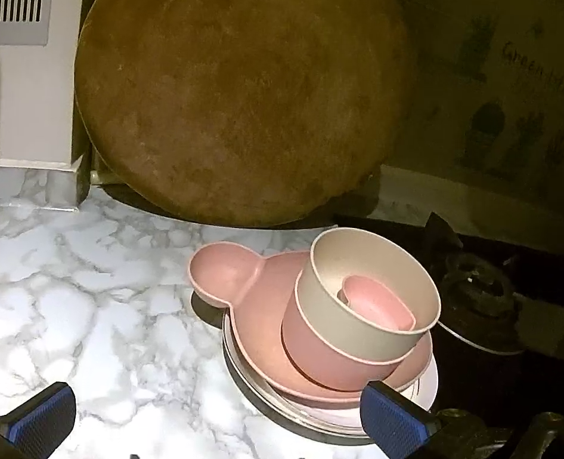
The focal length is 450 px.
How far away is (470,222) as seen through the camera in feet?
2.720

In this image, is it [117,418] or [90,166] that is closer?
[117,418]

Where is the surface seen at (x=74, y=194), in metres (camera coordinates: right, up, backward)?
(-0.244, 0.046, -0.491)

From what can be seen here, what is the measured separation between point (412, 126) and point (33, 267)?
1.971 ft

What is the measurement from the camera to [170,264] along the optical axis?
467mm

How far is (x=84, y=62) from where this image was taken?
398 millimetres

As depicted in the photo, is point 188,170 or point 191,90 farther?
point 188,170

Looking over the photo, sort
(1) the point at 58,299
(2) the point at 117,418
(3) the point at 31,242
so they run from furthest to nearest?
1. (3) the point at 31,242
2. (1) the point at 58,299
3. (2) the point at 117,418

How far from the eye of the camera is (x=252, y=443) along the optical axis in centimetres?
30.9

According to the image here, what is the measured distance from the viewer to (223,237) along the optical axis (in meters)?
0.537

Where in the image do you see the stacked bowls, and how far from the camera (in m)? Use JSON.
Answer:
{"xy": [355, 317], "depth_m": 0.293}

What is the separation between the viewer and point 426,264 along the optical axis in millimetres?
592

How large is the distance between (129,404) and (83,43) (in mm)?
342

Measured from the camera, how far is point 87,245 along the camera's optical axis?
0.454 meters

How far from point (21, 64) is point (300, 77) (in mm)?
303

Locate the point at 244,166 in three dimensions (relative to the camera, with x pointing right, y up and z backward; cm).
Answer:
(-4.3, 7.3, -51.2)

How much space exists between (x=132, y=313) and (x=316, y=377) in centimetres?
17.9

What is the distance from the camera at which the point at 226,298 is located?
37.7cm
